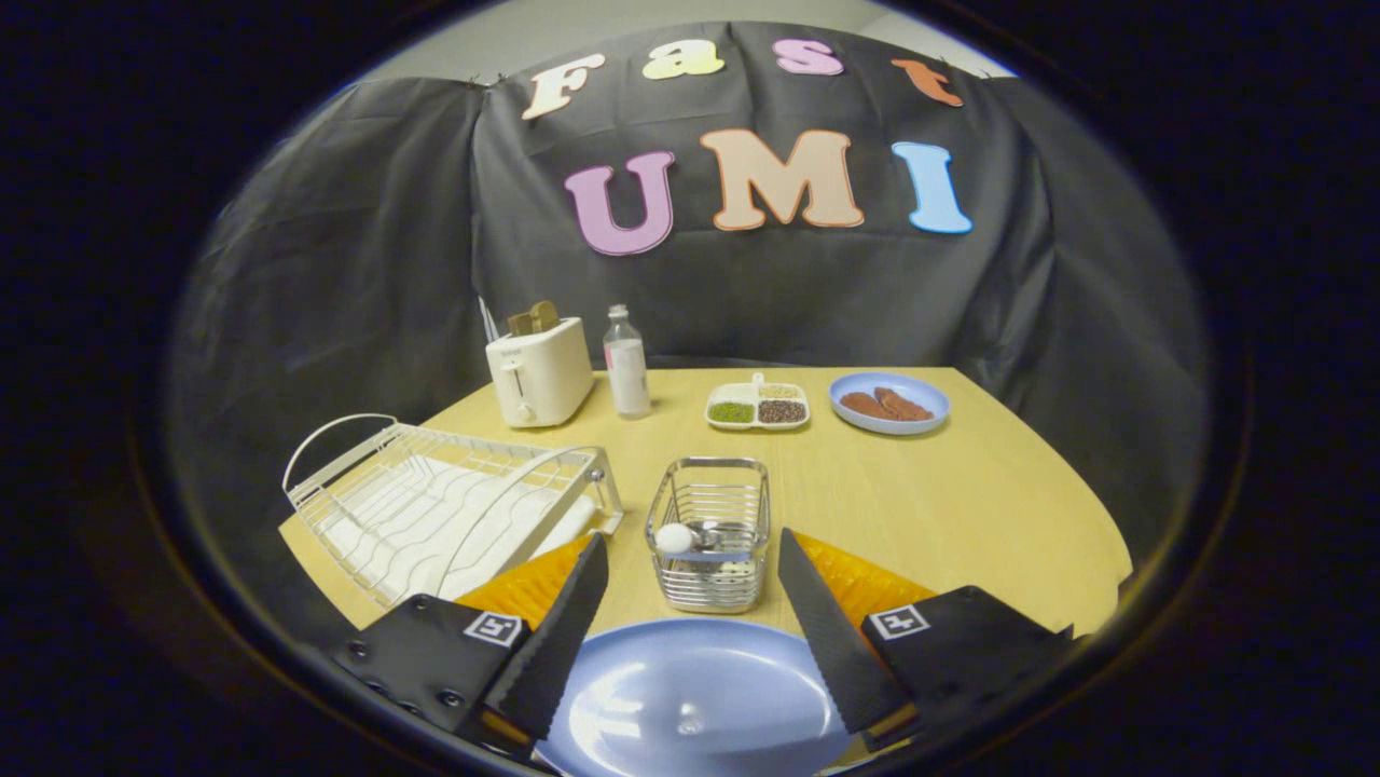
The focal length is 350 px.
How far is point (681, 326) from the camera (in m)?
0.88
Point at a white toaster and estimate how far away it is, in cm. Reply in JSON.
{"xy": [539, 363], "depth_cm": 52.3}
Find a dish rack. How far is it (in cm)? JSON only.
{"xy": [433, 505], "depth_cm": 34.4}
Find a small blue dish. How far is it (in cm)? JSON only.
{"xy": [859, 381], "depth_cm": 58.5}
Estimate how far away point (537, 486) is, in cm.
38.8
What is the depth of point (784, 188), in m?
0.67
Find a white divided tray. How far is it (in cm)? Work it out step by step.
Pixel: (755, 392)
Opposite edges: (709, 400), (808, 402)
Apparent size = √((808 - 709)² + (402 - 400)²) = 99 px
True size ≈ 16.1 cm
Depth = focal length × true size / apparent size = 350 × 16.1 / 99 = 56.9 cm
